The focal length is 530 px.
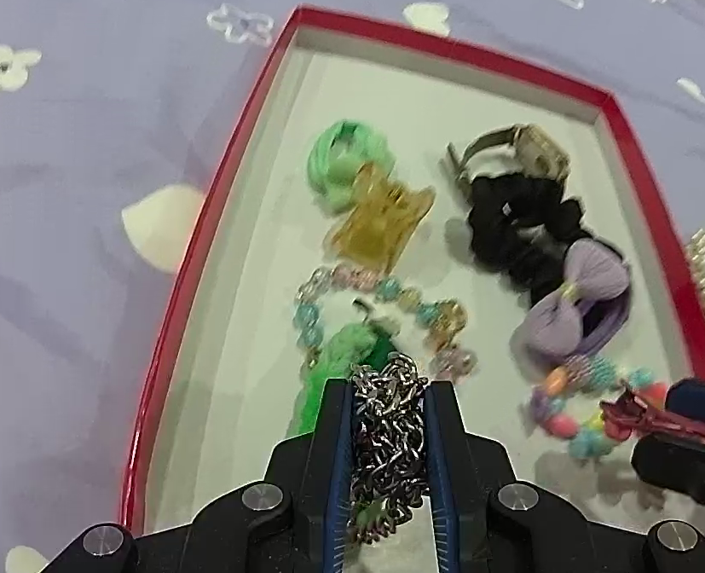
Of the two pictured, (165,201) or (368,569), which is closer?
(368,569)

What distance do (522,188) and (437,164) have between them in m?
0.056

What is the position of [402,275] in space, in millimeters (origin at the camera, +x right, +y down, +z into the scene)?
(20, -4, 214)

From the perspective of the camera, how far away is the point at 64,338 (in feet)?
0.528

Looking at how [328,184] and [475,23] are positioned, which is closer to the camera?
[328,184]

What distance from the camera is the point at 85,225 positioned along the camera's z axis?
19.0 centimetres

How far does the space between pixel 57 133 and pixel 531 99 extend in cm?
27.5

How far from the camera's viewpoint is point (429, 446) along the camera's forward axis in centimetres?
10.3

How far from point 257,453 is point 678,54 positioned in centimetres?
49.1

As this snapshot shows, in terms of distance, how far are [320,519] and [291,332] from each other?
0.114 meters

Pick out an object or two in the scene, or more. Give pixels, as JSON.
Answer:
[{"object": "red-rimmed box", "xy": [228, 198]}, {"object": "silver chain", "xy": [388, 441]}]

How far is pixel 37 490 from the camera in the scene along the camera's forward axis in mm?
131

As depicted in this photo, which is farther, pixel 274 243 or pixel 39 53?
pixel 39 53

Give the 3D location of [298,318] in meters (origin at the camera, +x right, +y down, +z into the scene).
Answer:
(-0.019, 0.012, 0.190)

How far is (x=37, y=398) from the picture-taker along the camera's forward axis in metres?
0.146

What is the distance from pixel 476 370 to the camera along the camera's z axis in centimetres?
19.4

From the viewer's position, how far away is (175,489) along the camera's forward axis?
0.146 meters

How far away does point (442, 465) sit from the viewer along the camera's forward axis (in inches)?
3.55
